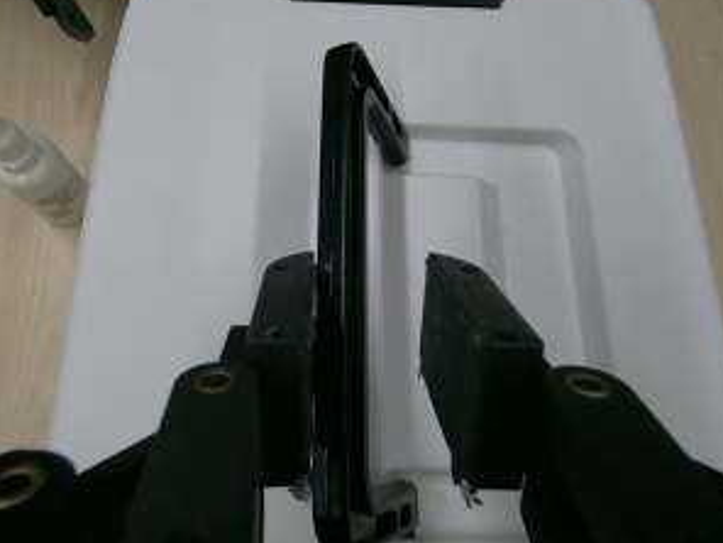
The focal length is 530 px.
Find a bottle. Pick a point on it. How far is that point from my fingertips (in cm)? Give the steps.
Where the fingertips would meet: pixel (358, 287), depth ≈ 11.2 cm
Bottle: pixel (35, 169), depth ≈ 24.8 cm
Ahead = object depth − fingertip depth = 24.8 − 11.2 = 13.6 cm
Right of the fingertips ≈ -14.1 cm
Down from the fingertips ≈ -4.7 cm
Straight-line distance = √(ahead² + right² + down²) = √(13.6² + (-14.1)² + (-4.7)²) = 20.1 cm
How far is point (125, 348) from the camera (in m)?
0.132
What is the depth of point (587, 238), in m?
0.153
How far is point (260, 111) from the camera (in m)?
0.164
